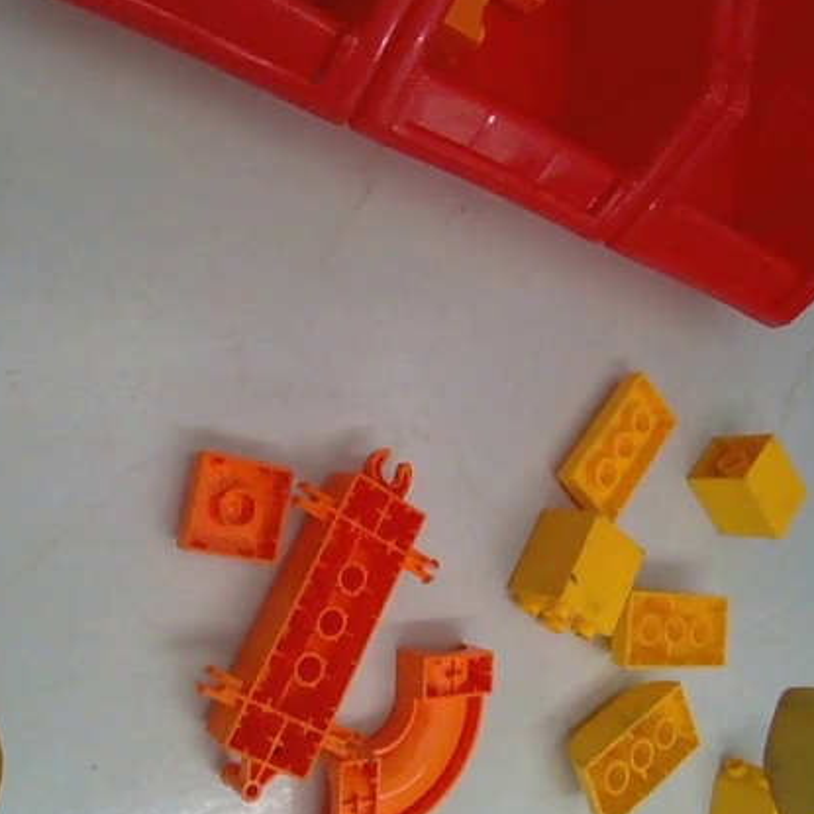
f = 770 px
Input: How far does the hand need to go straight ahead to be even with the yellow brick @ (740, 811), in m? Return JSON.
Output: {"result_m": 0.179}
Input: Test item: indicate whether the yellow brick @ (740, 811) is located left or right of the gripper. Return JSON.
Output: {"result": "right"}
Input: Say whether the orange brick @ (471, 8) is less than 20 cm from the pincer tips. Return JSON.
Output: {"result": false}
